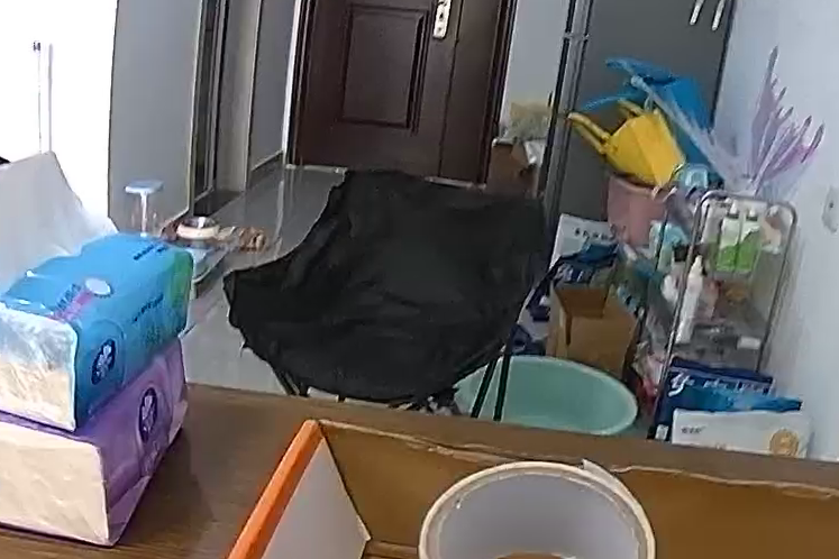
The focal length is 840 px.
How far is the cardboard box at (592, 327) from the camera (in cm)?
232.2
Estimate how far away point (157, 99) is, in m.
2.740
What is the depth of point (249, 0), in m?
3.506
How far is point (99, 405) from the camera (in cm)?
36.9
